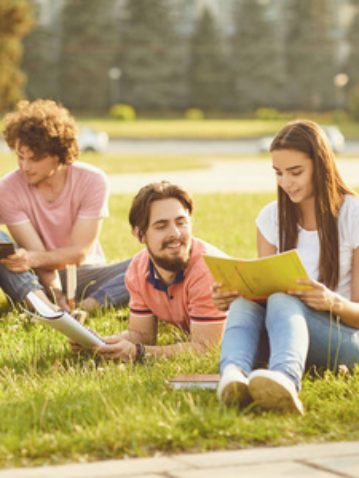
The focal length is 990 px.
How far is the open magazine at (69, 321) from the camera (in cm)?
478.9
